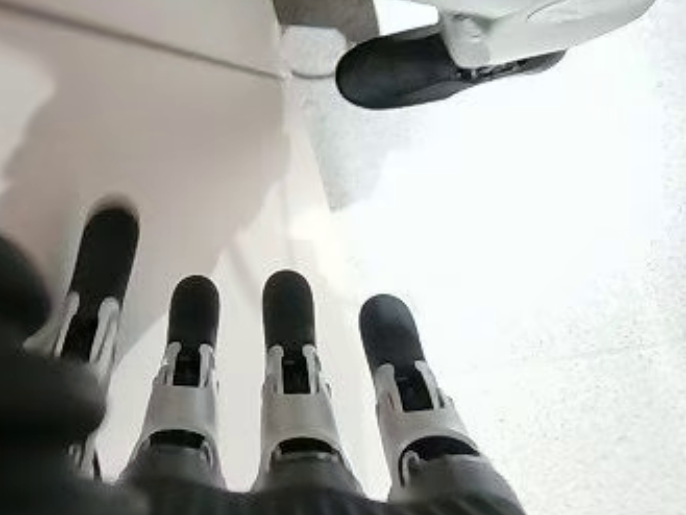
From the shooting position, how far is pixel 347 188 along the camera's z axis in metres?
0.616

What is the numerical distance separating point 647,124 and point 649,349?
19.5cm

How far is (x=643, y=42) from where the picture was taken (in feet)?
1.904

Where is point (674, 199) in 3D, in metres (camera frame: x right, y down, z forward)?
(0.268, -0.055, 0.614)

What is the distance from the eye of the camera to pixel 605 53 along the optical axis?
58.3 centimetres

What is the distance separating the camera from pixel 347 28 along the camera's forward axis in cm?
55.0

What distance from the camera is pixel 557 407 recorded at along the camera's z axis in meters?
0.668

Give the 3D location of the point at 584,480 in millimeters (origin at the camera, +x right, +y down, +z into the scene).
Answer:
(208, 194, 685)

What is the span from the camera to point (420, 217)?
2.044 ft

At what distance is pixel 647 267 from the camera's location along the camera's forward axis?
0.631 m

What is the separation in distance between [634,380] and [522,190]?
191mm

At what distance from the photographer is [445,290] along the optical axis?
641mm

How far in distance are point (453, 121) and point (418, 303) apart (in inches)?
6.75

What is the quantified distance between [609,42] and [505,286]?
22.5cm

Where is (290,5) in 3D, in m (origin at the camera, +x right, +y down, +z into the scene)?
(-0.042, -0.214, 0.532)

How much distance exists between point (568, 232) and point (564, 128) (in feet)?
0.300

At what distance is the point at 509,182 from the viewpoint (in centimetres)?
61.3
